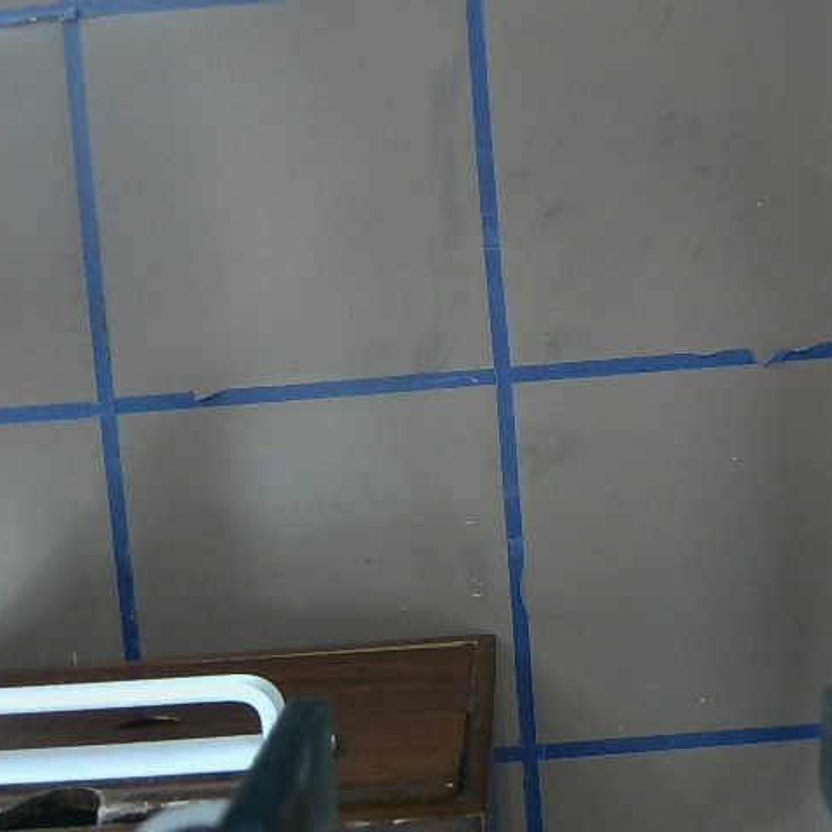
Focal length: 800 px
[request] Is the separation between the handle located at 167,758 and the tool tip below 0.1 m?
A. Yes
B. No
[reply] B.
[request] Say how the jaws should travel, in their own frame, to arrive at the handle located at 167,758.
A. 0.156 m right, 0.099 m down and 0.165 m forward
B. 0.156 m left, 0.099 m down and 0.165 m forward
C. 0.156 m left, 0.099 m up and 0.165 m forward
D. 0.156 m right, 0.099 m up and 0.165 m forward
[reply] B.
